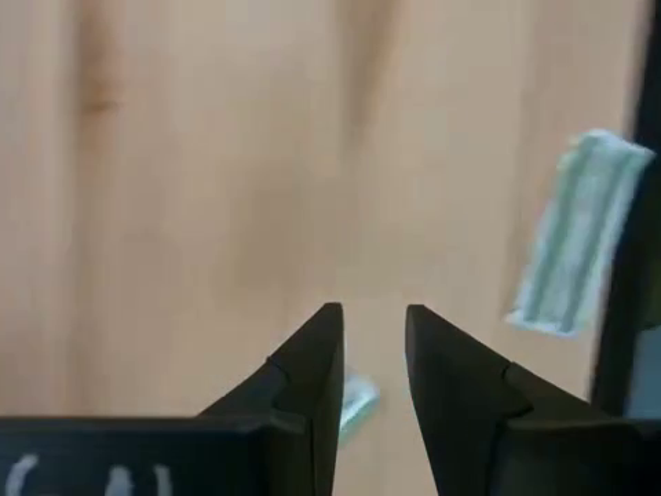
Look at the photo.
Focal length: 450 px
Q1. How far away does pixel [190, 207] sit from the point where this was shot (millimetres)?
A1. 182 millimetres

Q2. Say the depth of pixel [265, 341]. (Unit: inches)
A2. 8 inches

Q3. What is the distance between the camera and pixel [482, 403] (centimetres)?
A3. 6 centimetres

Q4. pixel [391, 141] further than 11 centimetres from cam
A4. yes

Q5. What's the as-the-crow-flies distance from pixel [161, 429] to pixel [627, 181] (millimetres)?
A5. 238 millimetres

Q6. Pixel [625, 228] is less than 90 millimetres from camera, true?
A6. no

